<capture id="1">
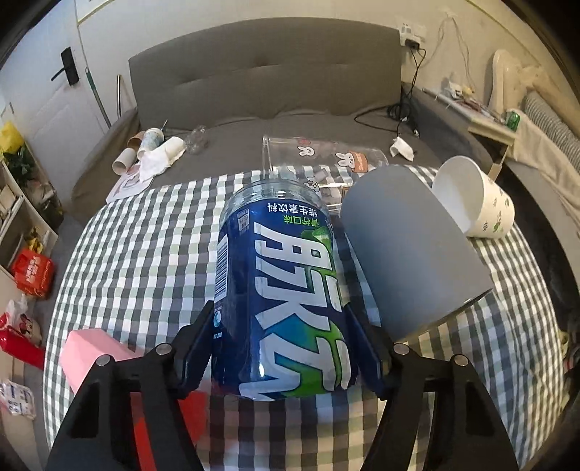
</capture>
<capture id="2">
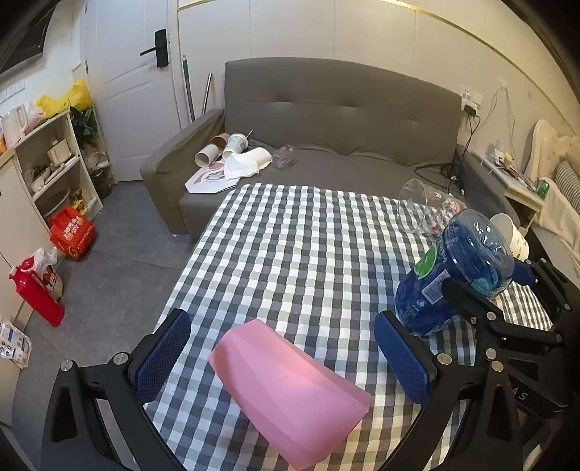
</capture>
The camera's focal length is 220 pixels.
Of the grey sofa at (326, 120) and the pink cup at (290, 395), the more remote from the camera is the grey sofa.
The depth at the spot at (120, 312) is 72.8 centimetres.
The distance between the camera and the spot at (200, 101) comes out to 96.3 centimetres.
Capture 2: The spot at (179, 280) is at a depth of 22.0 centimetres.
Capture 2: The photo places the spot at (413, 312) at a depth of 16.2 centimetres.
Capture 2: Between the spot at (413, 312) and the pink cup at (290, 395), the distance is 12.8 centimetres.
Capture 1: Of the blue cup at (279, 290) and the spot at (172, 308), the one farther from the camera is the spot at (172, 308).
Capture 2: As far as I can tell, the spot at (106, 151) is 125.3 centimetres from the camera.
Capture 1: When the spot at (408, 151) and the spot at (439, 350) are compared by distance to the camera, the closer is the spot at (439, 350).
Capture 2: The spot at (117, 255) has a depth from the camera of 93.7 centimetres.
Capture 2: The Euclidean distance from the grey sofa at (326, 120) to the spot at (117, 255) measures 122.1 centimetres.
